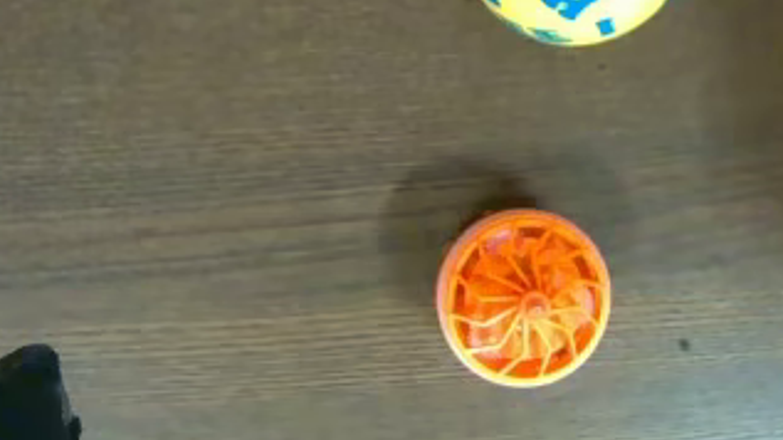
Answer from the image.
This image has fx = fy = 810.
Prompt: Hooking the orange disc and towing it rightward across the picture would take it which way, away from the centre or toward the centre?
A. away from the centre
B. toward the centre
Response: A

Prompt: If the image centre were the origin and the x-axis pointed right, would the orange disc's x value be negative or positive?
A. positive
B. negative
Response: A

